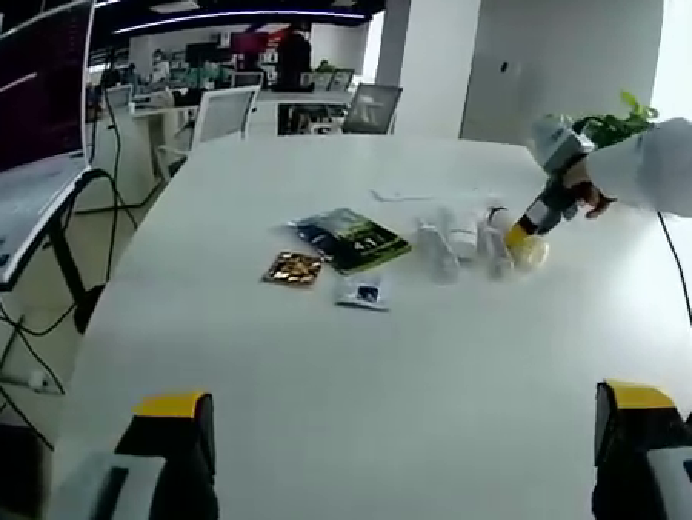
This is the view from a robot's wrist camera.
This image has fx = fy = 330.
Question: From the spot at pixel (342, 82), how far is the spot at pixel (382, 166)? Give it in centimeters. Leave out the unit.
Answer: 331.6

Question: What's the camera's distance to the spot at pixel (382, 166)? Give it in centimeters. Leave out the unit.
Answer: 77.7

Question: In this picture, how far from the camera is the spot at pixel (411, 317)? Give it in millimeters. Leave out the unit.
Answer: 332

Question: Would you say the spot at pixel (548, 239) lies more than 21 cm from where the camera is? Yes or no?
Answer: Yes.

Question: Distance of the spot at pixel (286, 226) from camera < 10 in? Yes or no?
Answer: No.

